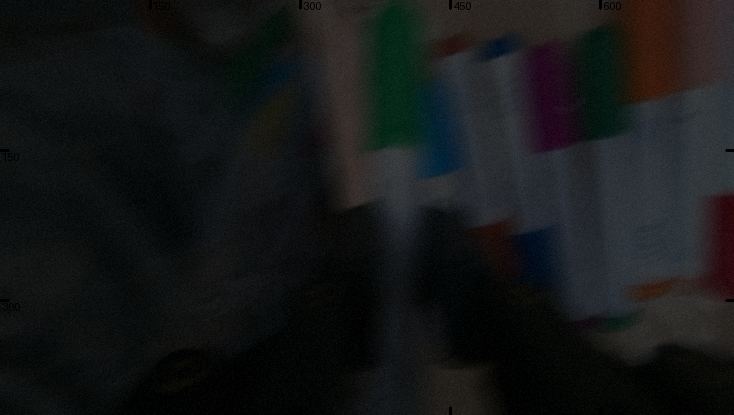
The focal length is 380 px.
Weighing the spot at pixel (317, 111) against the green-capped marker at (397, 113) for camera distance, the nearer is the green-capped marker at (397, 113).
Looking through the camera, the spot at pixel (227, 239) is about 24.2cm away.
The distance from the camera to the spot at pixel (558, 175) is 16.6cm.
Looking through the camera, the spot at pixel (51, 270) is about 19.7cm away.
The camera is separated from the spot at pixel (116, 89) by 24.1cm.
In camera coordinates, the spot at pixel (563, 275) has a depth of 17.3cm.
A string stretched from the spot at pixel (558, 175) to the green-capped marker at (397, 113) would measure 9.9cm.
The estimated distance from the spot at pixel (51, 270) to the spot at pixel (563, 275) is 25.8cm.
